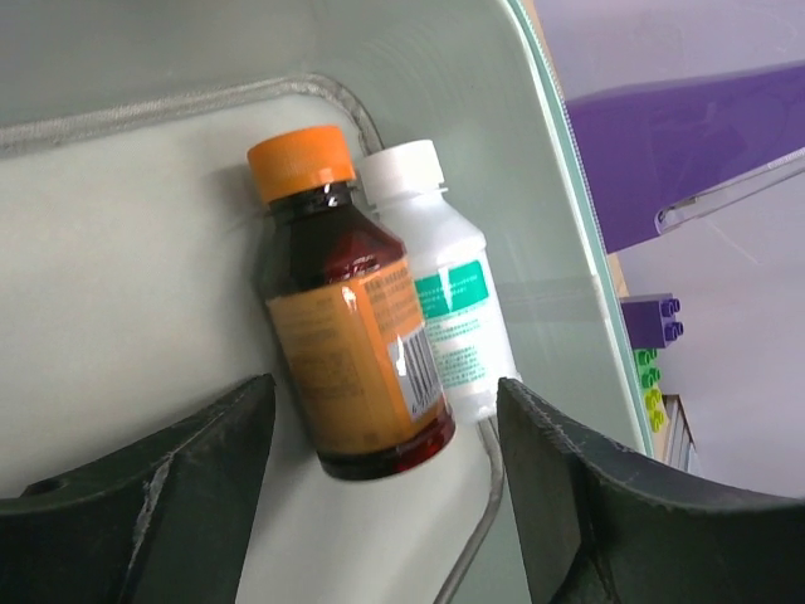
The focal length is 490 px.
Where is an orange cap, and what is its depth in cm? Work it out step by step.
Pixel: (303, 160)
Opposite edges: (253, 175), (348, 148)
Apparent size = √((348 − 253)² + (175 − 148)²) = 99 px
Real size ≈ 2.7 cm
Depth = focal length × real size ÷ apparent size = 490 × 2.7 ÷ 99 = 13.4 cm
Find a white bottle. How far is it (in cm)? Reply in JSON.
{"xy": [400, 176], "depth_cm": 16.6}
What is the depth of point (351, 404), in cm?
13.5
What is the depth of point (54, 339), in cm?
11.1
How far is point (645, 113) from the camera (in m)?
0.292
